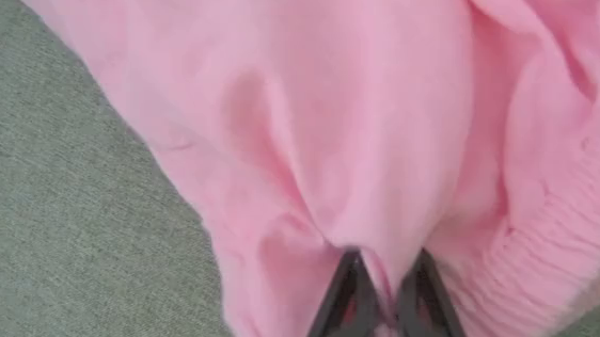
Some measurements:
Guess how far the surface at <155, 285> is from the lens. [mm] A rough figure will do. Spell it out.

Two hundred nine millimetres

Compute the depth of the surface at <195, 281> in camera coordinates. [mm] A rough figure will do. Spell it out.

Two hundred one millimetres

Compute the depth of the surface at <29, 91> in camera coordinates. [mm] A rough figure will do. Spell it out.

Two hundred fifty-four millimetres

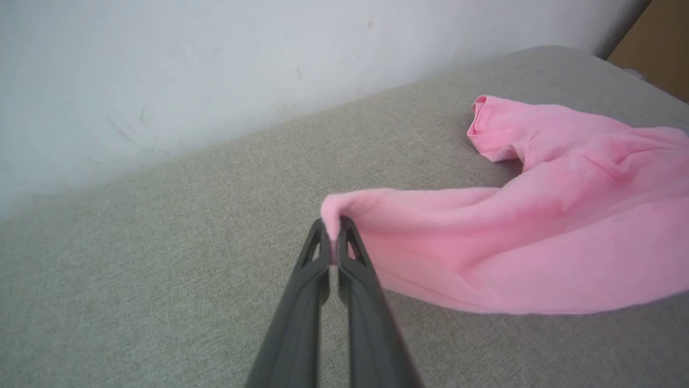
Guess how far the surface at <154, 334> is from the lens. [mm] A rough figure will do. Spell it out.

One hundred seventy-seven millimetres

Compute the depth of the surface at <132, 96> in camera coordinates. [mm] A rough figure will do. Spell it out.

Three hundred fourteen millimetres

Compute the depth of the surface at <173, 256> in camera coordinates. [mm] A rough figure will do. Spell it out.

Two hundred twelve millimetres

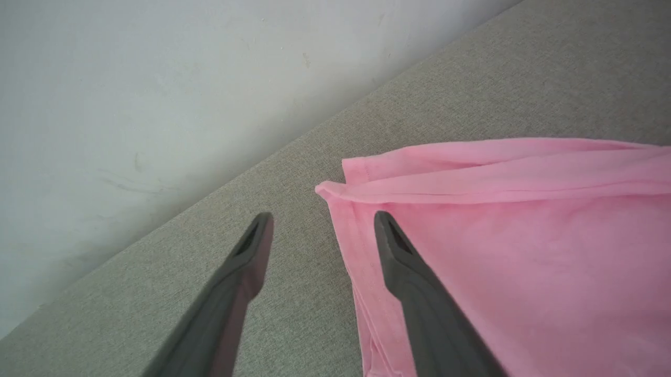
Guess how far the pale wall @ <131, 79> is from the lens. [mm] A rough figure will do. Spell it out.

Two hundred four millimetres

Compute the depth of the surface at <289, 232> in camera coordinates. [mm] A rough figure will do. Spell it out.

Two hundred fourteen millimetres

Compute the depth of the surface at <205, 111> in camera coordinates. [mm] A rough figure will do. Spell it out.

Two hundred sixty-four millimetres

